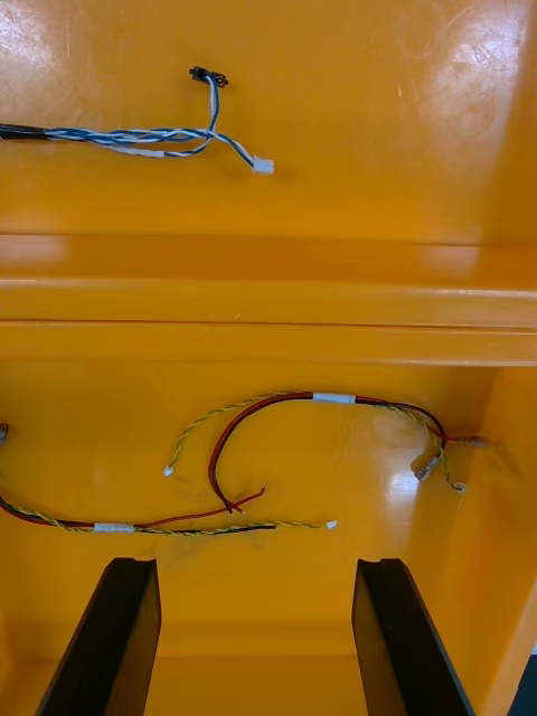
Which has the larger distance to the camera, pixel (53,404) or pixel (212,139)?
pixel (53,404)

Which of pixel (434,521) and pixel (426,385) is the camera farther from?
pixel (434,521)

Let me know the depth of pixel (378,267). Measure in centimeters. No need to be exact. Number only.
17

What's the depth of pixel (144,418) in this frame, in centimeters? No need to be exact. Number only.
24

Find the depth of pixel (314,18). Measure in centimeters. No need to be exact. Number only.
17

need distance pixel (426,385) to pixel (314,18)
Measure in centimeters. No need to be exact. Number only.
18

